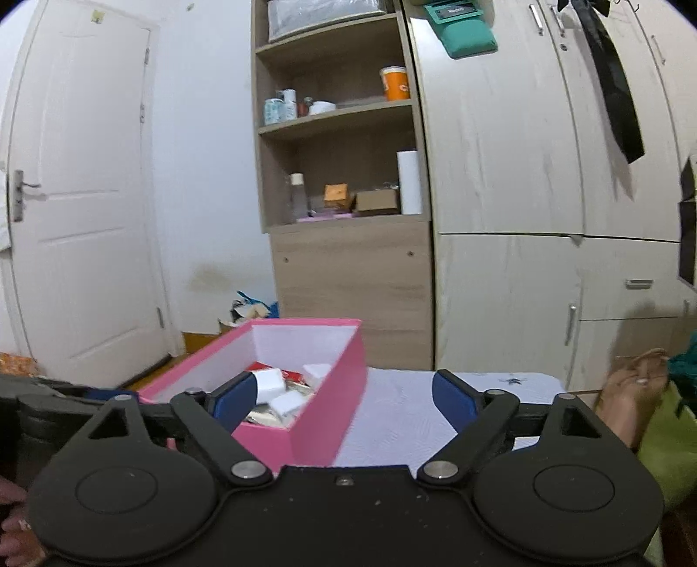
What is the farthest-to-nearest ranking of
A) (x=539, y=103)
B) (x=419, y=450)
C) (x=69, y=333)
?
(x=69, y=333), (x=539, y=103), (x=419, y=450)

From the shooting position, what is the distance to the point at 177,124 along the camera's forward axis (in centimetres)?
130.6

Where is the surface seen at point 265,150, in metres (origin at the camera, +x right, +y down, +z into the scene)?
(-0.239, -0.476, 0.902)

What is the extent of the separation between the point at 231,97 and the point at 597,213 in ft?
4.862

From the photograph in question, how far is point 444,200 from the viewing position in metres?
0.707

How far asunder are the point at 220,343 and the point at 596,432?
0.484 metres

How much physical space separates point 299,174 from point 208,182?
2.040 ft

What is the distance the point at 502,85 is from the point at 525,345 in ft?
2.152

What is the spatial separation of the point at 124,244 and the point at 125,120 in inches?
25.34

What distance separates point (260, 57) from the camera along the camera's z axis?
2.847 feet

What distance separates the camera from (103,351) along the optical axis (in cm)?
115.6

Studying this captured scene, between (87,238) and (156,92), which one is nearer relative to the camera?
(87,238)

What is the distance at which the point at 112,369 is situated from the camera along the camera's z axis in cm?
120.1

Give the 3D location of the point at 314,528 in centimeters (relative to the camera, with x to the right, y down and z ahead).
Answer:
(-0.5, 3.6, 4.3)

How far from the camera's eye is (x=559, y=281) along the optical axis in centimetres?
66.4

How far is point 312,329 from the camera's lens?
528mm

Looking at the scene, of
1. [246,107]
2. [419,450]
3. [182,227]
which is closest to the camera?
[419,450]

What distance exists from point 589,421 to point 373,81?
1201 millimetres

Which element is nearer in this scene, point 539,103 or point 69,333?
point 539,103

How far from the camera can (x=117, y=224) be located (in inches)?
48.15

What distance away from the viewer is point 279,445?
24.6 centimetres

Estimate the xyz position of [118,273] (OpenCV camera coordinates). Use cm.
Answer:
(-105.3, -14.3, 125.0)

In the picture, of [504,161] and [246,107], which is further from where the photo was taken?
[246,107]
